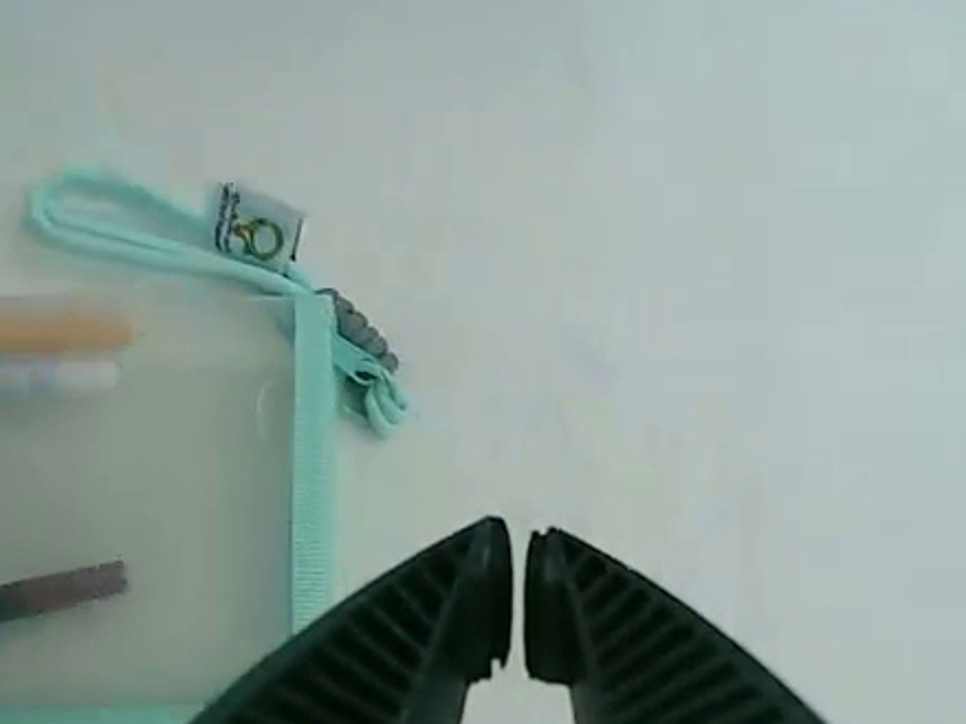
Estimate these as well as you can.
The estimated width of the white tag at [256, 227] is 2.7 cm.
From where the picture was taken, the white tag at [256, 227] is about 33.7 cm away.
